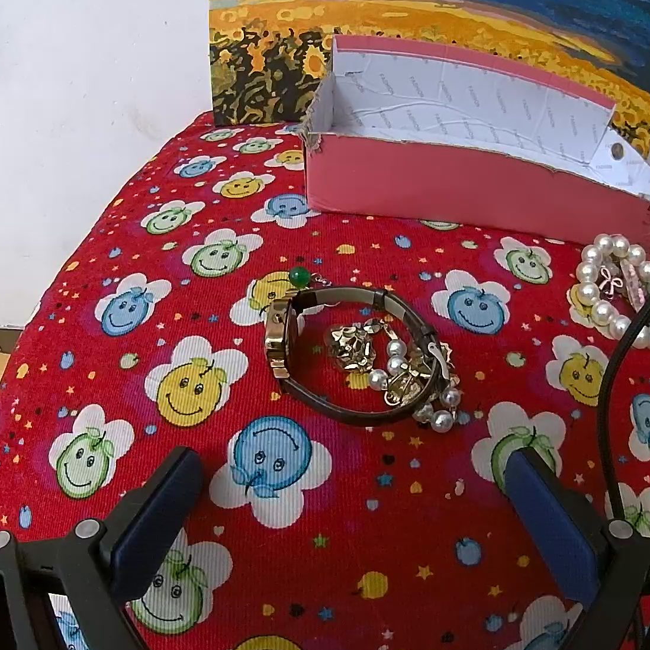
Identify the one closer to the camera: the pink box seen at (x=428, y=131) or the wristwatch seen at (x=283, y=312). wristwatch
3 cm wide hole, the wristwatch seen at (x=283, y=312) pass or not nope
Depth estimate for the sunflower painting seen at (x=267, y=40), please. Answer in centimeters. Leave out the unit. 24.7
